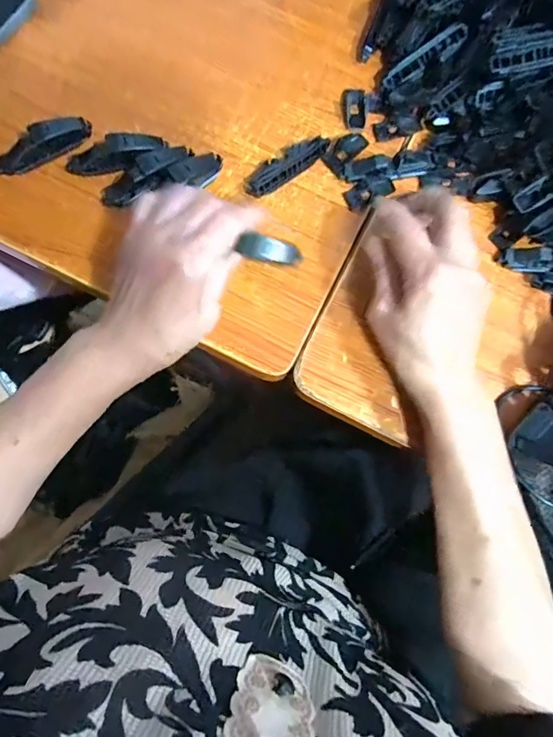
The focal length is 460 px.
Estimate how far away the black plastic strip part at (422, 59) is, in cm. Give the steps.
Edge pixels: (382, 89), (467, 29)
Real size ≈ 8.9 cm
Size in the image = √((467 − 382)² + (89 − 29)²) = 104 px
Distance from the camera = focal length × real size ÷ size in the image = 460 × 8.9 ÷ 104 = 39.4 cm
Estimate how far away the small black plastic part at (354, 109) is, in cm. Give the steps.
Edge pixels: (353, 89), (354, 129)
Real size ≈ 3.5 cm
Size in the image = √((354 − 353)² + (129 − 89)²) = 40 px
Distance from the camera = focal length × real size ÷ size in the image = 460 × 3.5 ÷ 40 = 40.2 cm
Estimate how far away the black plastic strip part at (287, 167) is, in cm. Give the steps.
Edge pixels: (246, 193), (326, 138)
Real size ≈ 8.1 cm
Size in the image = √((326 − 246)² + (193 − 138)²) = 97 px
Distance from the camera = focal length × real size ÷ size in the image = 460 × 8.1 ÷ 97 = 38.4 cm
